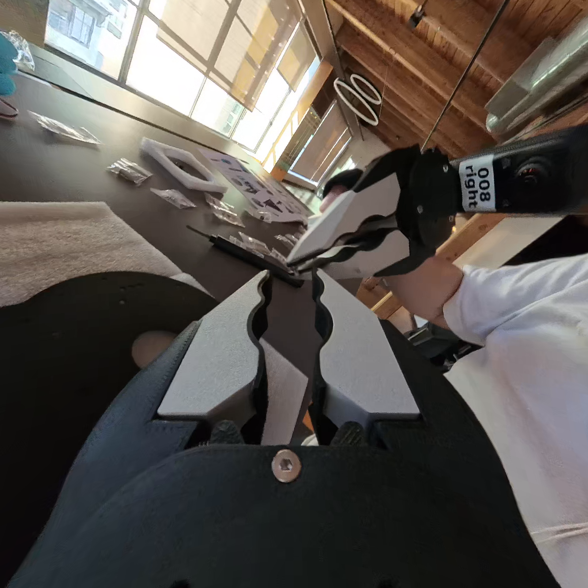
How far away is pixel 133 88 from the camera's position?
10.901 feet

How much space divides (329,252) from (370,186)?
0.052m

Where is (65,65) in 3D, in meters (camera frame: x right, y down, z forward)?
(-0.440, -0.440, 0.476)

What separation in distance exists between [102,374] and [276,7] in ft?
19.682

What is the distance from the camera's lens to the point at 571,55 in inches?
67.83

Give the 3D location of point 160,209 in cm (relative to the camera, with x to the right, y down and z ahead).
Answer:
(-17.4, -11.0, 32.0)

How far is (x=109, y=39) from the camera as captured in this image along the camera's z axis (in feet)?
9.358

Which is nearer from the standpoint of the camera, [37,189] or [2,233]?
[2,233]

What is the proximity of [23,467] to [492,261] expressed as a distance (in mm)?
6025

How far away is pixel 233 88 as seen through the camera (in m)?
4.484

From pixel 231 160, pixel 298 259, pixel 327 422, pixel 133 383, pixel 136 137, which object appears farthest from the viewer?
pixel 231 160

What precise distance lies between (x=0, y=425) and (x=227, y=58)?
18.354 ft

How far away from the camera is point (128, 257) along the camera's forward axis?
223 mm

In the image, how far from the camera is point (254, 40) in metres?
4.114

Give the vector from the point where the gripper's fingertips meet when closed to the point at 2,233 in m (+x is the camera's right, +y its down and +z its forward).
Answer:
(-0.198, -0.027, 0.015)

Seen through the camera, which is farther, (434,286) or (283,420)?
(434,286)

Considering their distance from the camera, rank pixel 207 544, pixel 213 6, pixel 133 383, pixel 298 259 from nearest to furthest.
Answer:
1. pixel 207 544
2. pixel 133 383
3. pixel 298 259
4. pixel 213 6

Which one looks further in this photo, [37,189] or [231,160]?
[231,160]

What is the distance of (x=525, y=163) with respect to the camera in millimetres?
149

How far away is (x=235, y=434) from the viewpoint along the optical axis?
0.058 metres

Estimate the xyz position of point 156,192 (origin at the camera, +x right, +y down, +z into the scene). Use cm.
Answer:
(-19.2, -14.1, 34.3)

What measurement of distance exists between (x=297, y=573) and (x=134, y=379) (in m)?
0.062

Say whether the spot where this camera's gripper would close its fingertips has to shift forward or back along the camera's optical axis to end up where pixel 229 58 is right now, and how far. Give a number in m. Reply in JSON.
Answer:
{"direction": "forward", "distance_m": 3.889}

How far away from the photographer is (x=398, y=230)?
185mm

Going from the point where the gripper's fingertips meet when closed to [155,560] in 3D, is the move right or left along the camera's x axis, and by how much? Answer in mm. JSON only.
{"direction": "left", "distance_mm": 21}

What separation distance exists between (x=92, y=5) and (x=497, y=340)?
449.2cm

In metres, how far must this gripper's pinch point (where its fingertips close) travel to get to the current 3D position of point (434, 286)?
0.310
